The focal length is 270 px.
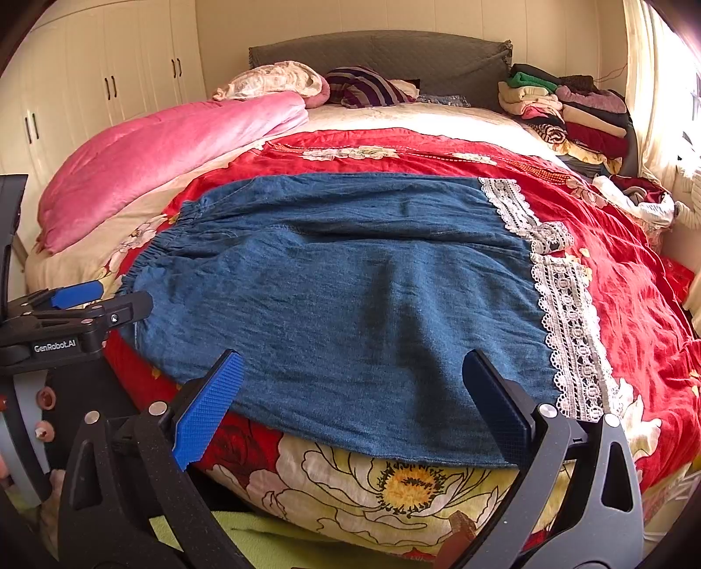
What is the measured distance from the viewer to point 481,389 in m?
0.087

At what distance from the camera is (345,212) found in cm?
29.5

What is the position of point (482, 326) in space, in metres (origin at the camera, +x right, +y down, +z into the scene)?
(0.103, 0.037, 0.190)

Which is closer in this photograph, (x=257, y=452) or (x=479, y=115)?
(x=257, y=452)

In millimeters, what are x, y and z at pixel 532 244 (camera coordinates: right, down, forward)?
(199, -38, 244)

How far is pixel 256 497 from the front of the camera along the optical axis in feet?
0.475

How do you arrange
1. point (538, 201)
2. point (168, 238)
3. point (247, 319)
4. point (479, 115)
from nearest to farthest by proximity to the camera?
point (247, 319), point (168, 238), point (538, 201), point (479, 115)

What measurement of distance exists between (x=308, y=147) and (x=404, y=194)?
358mm

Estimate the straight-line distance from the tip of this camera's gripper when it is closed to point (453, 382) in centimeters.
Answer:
7.6

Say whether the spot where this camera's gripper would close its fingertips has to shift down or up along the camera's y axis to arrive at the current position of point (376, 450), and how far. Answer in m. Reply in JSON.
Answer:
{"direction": "down", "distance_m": 0.068}

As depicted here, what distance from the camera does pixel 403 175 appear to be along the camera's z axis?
0.389 metres

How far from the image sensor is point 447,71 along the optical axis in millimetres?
1446

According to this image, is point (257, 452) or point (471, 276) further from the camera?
point (471, 276)

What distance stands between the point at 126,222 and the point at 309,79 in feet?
4.164

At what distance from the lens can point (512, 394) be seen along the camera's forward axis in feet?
0.236

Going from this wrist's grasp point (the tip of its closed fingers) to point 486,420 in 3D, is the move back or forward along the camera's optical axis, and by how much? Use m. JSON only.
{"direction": "back", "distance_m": 0.049}

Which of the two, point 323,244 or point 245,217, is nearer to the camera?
point 323,244

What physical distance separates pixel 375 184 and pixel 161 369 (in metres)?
0.338

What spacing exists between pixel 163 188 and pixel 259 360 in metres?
0.633

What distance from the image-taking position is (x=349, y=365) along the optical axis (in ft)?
0.596

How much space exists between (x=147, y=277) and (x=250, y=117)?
2.409 feet

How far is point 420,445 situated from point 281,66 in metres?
1.654

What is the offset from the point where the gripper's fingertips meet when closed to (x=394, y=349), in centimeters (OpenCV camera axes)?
(3.0, 1.2, 5.3)

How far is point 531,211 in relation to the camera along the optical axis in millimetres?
329

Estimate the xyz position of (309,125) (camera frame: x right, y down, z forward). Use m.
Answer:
(-0.160, -0.608, 0.935)

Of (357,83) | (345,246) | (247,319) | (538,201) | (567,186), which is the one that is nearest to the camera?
(247,319)

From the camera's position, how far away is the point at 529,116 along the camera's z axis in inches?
44.32
